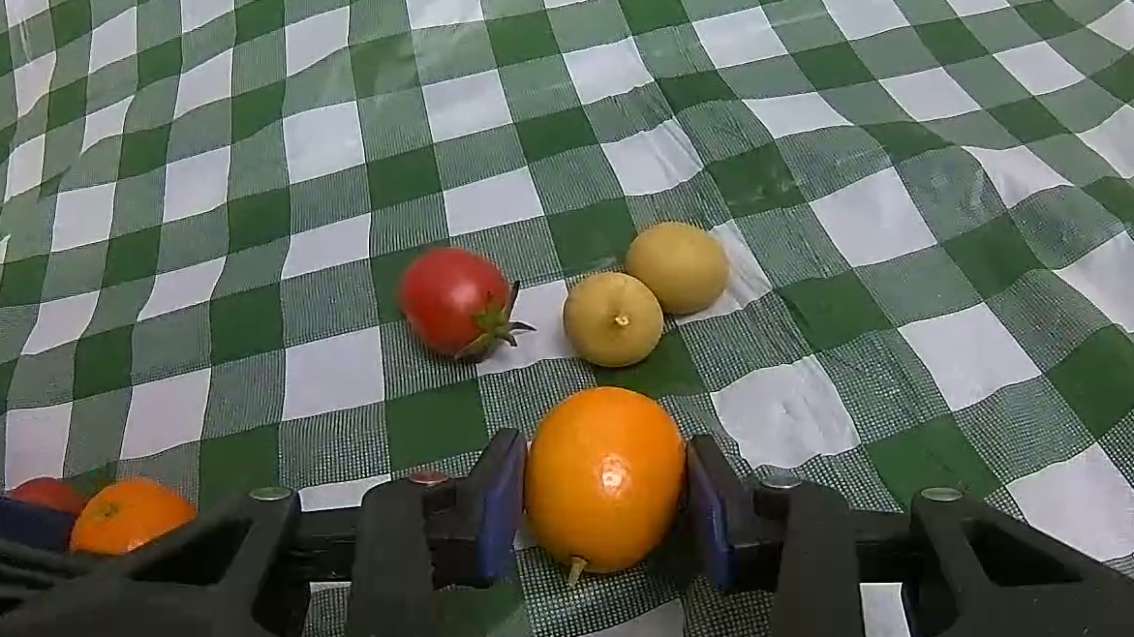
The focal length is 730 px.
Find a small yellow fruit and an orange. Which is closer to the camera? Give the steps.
Small yellow fruit: at (612, 318), depth ≈ 19.5 cm
Orange: at (606, 454), depth ≈ 13.1 cm
Depths: 13.1 < 19.5
Answer: orange
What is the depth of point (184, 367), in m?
0.214
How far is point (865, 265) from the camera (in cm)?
21.3
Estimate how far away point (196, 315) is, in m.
0.231
